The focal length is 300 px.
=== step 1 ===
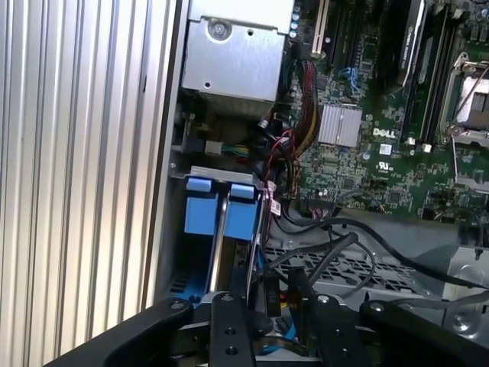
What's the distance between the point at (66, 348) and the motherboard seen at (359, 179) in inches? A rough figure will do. 17 in
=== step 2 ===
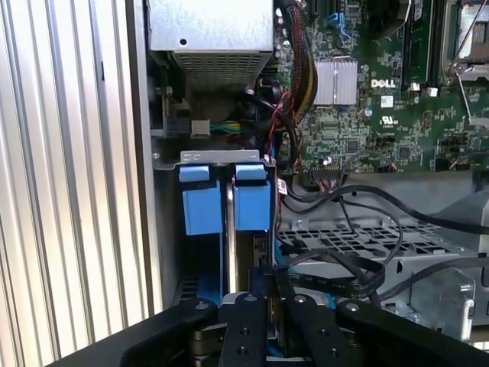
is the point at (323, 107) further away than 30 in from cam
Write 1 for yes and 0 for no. 0
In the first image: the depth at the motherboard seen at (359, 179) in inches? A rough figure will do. 14 in
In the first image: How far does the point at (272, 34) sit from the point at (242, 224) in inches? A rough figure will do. 5 in
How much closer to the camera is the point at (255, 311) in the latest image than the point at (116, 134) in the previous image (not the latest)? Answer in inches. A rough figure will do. 11 in
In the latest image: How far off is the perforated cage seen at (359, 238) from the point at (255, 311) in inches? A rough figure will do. 9 in
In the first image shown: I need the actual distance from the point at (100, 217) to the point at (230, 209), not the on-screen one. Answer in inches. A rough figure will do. 9 in
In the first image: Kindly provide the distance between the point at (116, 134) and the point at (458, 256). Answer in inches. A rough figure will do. 15 in
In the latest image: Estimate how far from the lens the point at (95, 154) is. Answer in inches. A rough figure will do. 12 in
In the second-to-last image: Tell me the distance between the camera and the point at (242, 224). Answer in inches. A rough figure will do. 8 in
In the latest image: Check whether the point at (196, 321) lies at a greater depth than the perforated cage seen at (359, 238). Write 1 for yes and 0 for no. 0
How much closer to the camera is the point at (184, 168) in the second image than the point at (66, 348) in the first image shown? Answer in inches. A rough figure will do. 9 in
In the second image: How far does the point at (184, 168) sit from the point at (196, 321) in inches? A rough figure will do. 4 in
